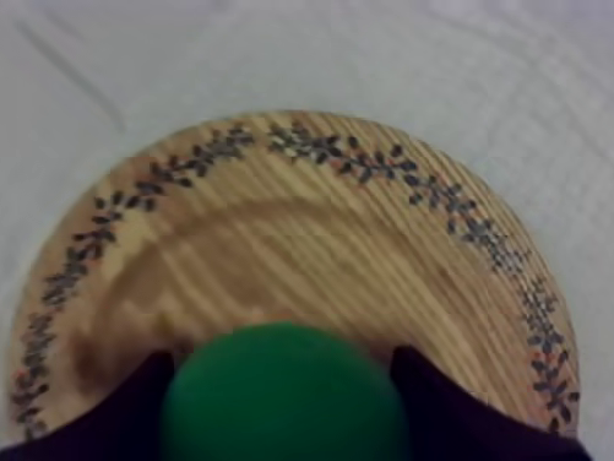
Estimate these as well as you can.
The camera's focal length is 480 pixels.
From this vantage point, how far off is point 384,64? 269 millimeters.
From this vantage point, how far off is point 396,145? 246 millimeters.
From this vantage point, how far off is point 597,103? 259 millimeters.
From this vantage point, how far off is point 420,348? 231 millimeters.
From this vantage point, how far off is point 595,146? 253 millimeters.
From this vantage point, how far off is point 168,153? 254 millimeters.
